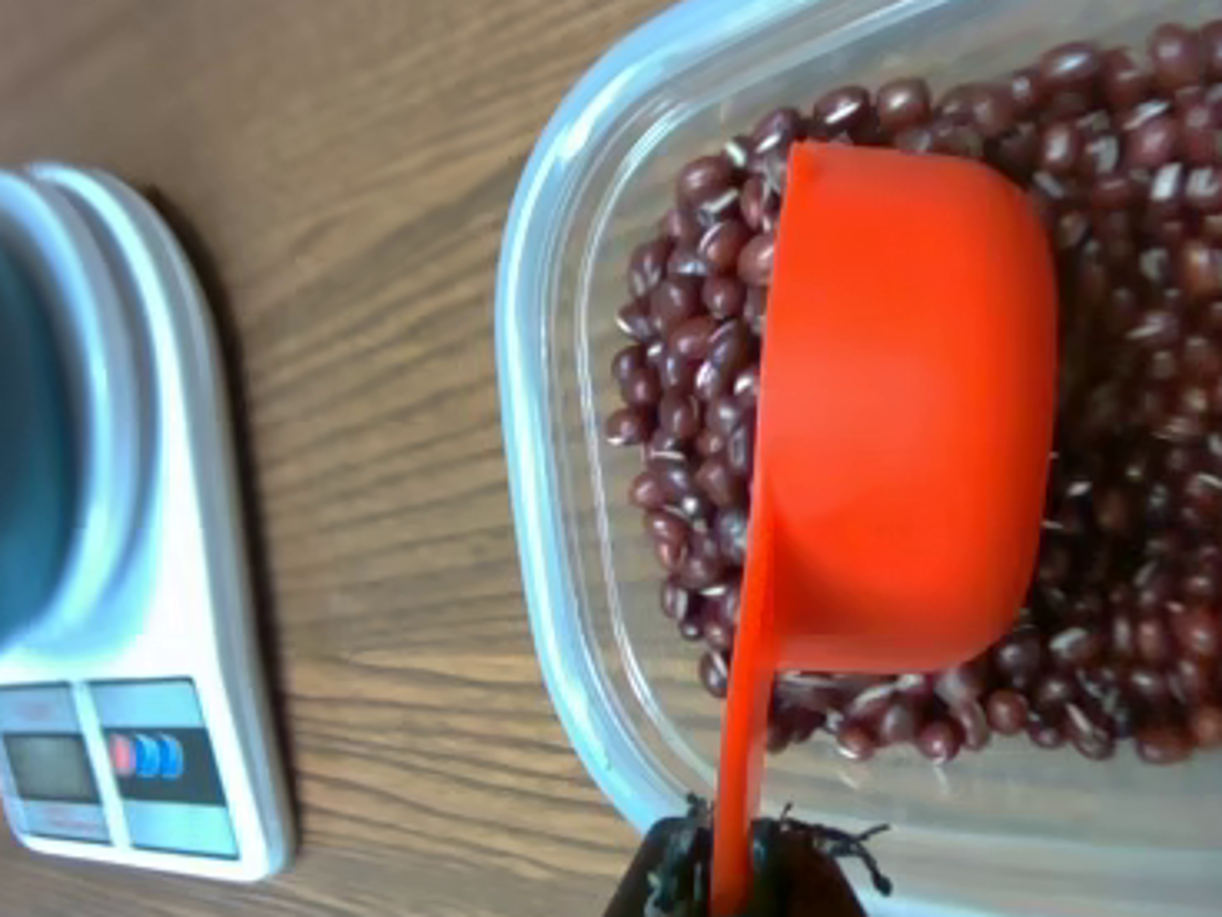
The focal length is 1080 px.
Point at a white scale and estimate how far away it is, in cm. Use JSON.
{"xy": [121, 692], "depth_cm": 32.4}
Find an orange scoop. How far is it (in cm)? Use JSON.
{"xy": [911, 300], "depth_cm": 10.7}
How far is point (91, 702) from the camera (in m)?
0.336
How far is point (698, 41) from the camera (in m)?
0.133
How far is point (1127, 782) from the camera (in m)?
0.182
